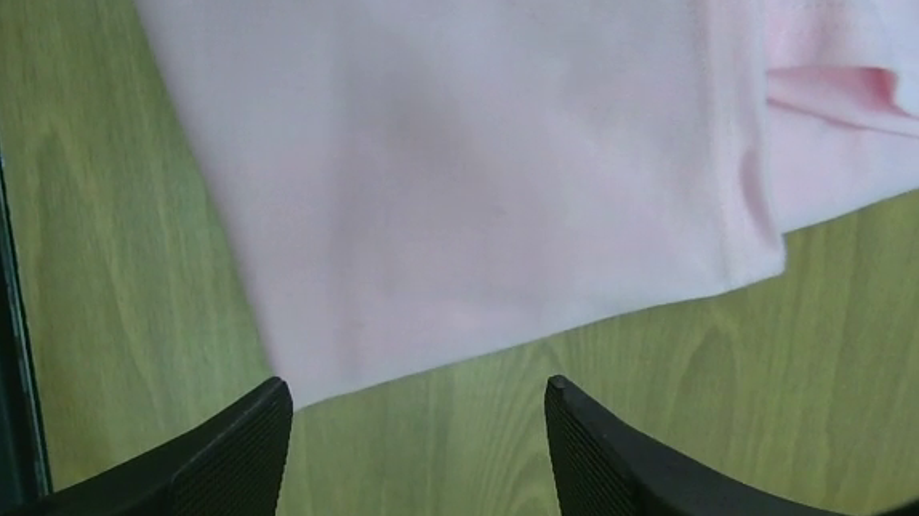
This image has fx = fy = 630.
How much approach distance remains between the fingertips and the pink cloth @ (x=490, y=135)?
The pink cloth @ (x=490, y=135) is 9.7 cm ahead.
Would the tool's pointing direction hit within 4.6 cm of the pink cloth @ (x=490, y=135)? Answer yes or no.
Yes
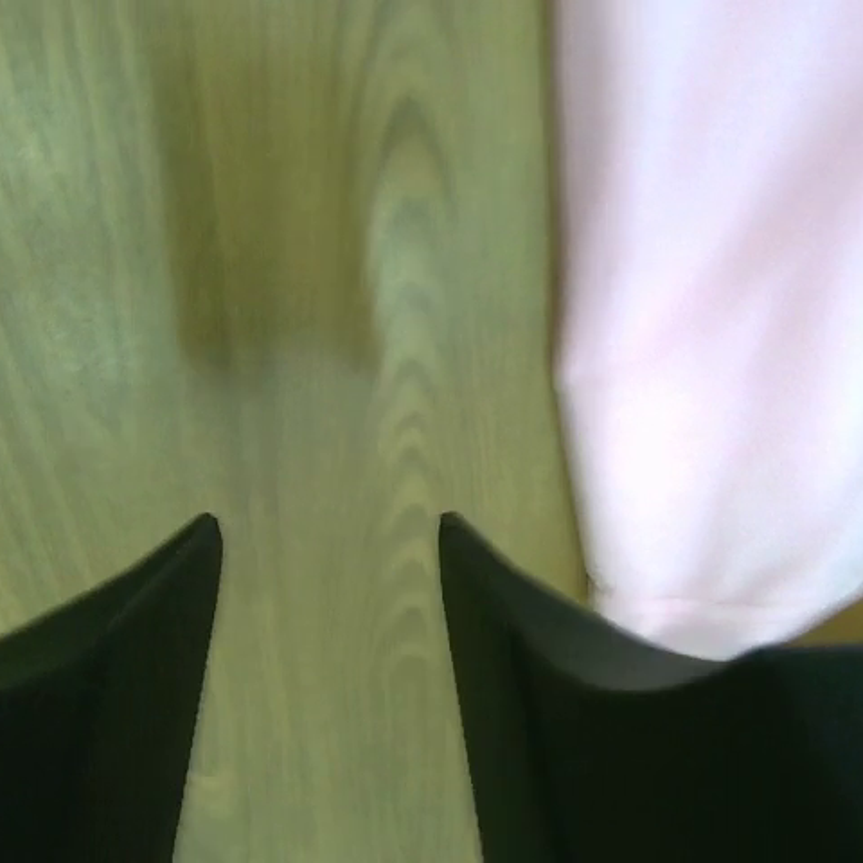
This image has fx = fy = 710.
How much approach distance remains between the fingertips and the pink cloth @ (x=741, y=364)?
The pink cloth @ (x=741, y=364) is 5.0 cm ahead.
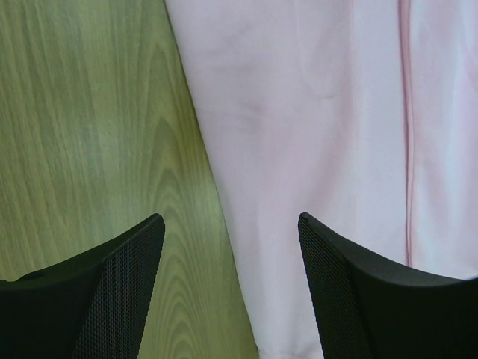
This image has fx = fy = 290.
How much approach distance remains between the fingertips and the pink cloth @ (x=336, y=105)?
The pink cloth @ (x=336, y=105) is 9.5 cm ahead.
